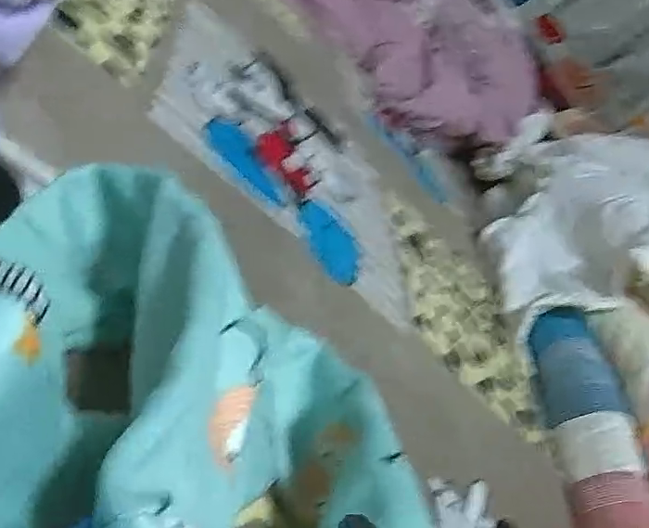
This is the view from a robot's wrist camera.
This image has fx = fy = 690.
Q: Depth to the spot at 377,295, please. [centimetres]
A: The spot at 377,295 sits about 62.5 cm away.
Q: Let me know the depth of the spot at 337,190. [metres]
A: It's 0.714 m away.
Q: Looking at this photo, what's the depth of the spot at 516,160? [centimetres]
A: Roughly 128.2 cm from the viewpoint.
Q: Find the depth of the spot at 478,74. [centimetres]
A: It's 131.0 cm away.
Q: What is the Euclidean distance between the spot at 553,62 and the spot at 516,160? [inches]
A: Around 20.6 in.
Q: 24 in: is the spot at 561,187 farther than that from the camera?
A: Yes
